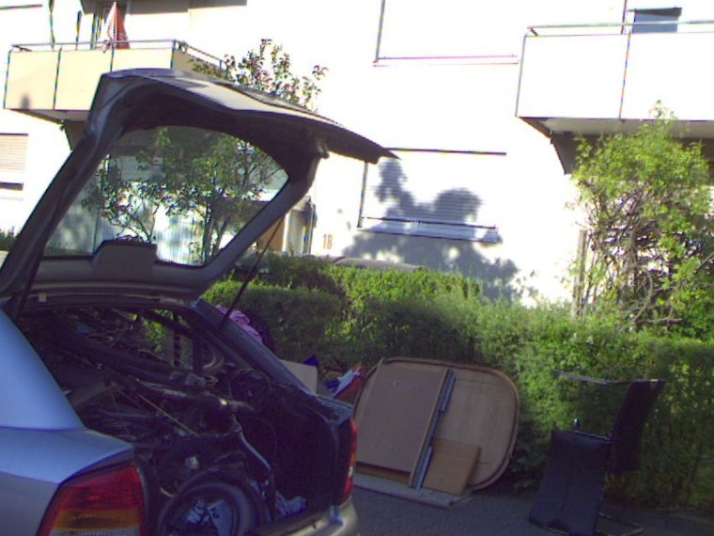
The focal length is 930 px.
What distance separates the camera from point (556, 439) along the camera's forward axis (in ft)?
20.9

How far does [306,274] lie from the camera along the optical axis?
970 cm

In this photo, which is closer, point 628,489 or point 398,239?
point 628,489

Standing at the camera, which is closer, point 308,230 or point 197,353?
point 197,353

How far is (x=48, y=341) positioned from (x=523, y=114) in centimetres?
1049

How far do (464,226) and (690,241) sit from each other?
468 cm

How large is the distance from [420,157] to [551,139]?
2221 mm

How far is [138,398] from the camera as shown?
3819 millimetres

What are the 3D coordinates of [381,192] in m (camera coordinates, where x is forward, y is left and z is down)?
(15.67, -0.40, -1.21)

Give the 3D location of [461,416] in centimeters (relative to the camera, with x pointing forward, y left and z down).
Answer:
(673, -75, 103)

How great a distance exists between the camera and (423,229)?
1520 cm

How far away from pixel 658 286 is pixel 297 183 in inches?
327

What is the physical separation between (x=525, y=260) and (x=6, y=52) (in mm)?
12691

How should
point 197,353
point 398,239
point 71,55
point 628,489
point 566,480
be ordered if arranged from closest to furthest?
point 197,353
point 566,480
point 628,489
point 398,239
point 71,55

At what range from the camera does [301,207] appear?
3494mm

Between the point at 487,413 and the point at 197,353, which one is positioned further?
the point at 487,413

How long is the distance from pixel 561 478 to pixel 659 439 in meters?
0.85

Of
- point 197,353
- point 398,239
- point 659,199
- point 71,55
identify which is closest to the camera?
point 197,353

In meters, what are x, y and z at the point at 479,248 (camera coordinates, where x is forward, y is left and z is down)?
(14.72, -1.90, -0.29)

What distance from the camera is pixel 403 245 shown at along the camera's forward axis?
604 inches

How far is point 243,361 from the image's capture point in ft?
11.7

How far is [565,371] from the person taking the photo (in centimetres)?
645

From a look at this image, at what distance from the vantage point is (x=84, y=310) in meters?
3.05
